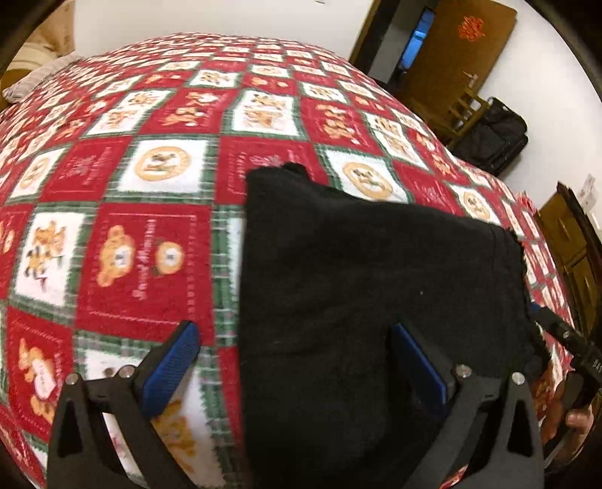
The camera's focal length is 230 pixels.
[request] What's the depth of pixel <315, 454> in this frame (millimetres)? Answer in JSON.
[reply] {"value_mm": 78}
[request] What's the length of the vector from pixel <248, 248> to pixel <241, 315> (millimetres)? Answer in JSON.
[reply] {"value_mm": 38}
[request] I want to know how far pixel <241, 315> is from the camera. I need it in millimetres. Answer in JSON.
[reply] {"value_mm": 120}
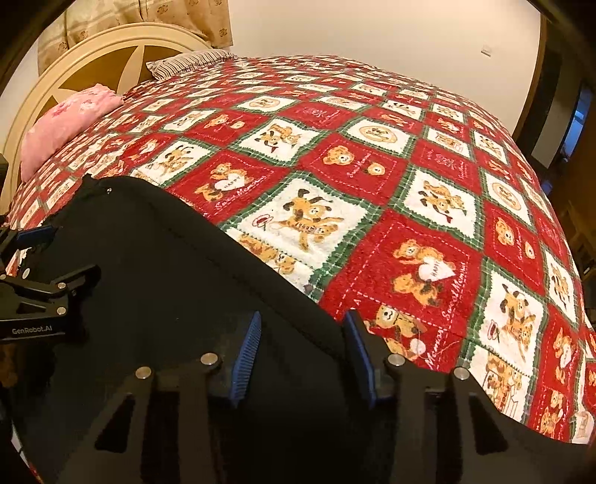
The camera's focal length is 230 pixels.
[request] What's the depth of pixel <450, 336> in this frame (millimetres)? Answer in JSON.
[reply] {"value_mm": 113}
[request] What's the length of the vector from pixel <253, 255> to pixel <136, 354> (millimetres)? Answer in JSON.
[reply] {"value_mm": 98}
[request] I want to know how far pixel <152, 385> is from the camera. I need it in millimetres. Answer in JSON.
[reply] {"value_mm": 56}
